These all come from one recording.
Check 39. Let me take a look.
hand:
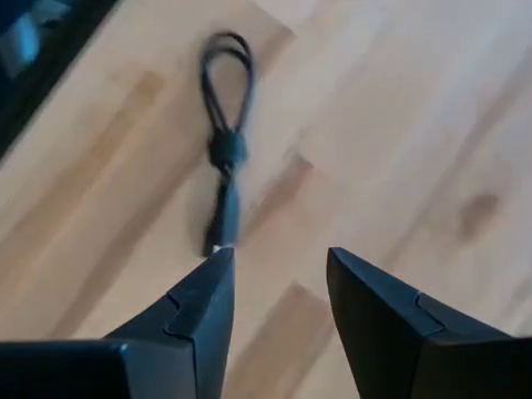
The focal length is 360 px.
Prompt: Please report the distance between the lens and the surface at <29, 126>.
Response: 19.8 cm

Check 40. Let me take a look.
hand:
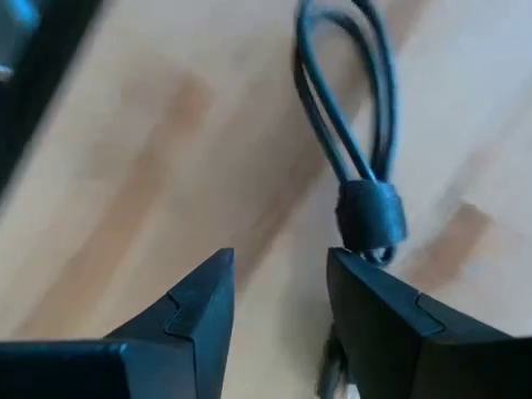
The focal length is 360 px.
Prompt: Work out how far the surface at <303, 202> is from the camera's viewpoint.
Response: 12.0 cm

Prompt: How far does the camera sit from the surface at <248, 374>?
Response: 12.6 cm

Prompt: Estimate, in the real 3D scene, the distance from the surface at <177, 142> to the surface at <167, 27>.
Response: 3.8 cm

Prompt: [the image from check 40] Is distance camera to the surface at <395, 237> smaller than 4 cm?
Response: no

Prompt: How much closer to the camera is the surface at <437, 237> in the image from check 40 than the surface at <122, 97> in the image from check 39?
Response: 8.4 cm

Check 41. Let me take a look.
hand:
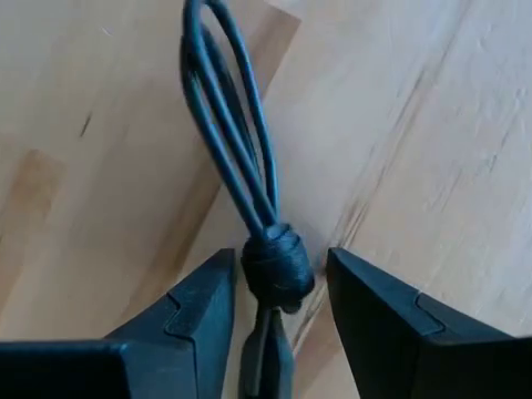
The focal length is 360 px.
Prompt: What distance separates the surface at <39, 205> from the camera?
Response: 9.4 cm

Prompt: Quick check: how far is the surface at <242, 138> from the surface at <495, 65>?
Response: 7.4 cm

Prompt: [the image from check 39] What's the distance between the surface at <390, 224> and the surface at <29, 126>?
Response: 21.8 cm

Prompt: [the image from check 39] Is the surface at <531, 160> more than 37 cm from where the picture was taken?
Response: no

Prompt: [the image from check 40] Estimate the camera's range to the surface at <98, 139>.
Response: 12.3 cm

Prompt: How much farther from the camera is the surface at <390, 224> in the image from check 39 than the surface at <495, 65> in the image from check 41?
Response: 11.4 cm

